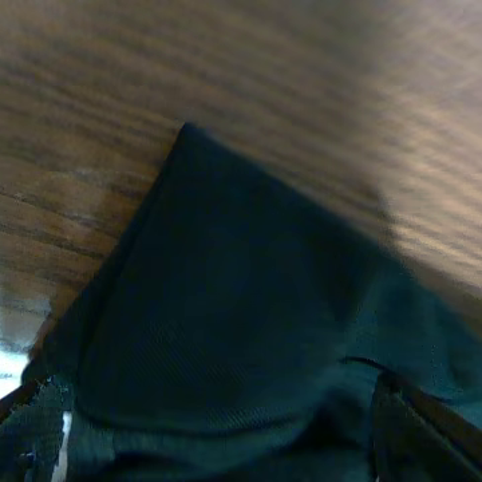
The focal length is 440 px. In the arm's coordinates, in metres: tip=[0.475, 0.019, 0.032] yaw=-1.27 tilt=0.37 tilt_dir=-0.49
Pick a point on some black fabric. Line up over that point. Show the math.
Black fabric: at (240, 322)
Spot straight below the gripper: (174, 333)
Gap right in the image ≈ 0.020 m
Gap up in the image ≈ 0.002 m
Image right, in the arm's axes = (cos(yaw), sin(yaw)) = (cos(-1.27), sin(-1.27)) = (0.296, -0.955)
Image up, in the arm's axes = (-sin(yaw), cos(yaw)) = (0.955, 0.296)
Move = gap right * image right + gap up * image up = 0.020 * (0.296, -0.955) + 0.002 * (0.955, 0.296) = (0.008, -0.019) m
Target = tip + move = (0.475, 0.019) + (0.008, -0.019) = (0.483, 0.000) m
Length of the move = sqrt(0.008^2 + (-0.019)^2) = 0.021 m
Lined up already (within 0.02 m)? 0.021 >= 0.02, so no
